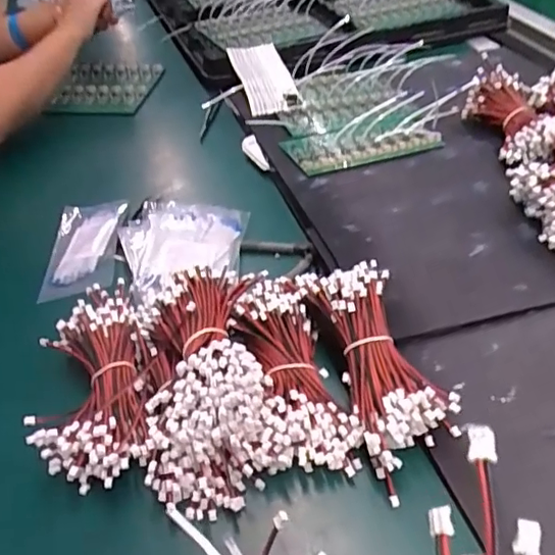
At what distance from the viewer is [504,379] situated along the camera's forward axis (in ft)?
1.552

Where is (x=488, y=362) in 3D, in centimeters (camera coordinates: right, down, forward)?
(17.7, 7.2, 48.3)

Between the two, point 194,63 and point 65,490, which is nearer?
point 65,490

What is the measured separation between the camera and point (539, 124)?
2.204ft

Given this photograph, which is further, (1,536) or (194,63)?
(194,63)

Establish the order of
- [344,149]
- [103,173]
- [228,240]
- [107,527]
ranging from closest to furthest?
[107,527]
[228,240]
[344,149]
[103,173]

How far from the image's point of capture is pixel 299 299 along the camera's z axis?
49.4cm

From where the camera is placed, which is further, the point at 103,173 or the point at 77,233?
the point at 103,173

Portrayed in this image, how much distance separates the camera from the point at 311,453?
1.381 feet

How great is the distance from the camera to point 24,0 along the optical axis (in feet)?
3.814

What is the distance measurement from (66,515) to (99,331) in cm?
14.5

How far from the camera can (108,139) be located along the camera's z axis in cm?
84.1

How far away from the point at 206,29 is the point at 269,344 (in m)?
0.652

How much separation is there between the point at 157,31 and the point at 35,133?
0.237m

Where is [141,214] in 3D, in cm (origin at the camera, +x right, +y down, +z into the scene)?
(-15.4, -7.1, 65.1)

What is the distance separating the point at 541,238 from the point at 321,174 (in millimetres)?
242

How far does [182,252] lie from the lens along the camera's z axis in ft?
1.828

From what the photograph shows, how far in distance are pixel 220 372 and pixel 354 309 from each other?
12.1cm

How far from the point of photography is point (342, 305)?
18.32 inches

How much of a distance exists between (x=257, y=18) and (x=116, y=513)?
83.3 cm

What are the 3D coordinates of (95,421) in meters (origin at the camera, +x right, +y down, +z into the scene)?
(-0.136, 0.107, 0.428)

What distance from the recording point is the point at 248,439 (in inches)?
16.37

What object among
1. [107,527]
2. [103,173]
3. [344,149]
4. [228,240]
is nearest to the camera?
[107,527]
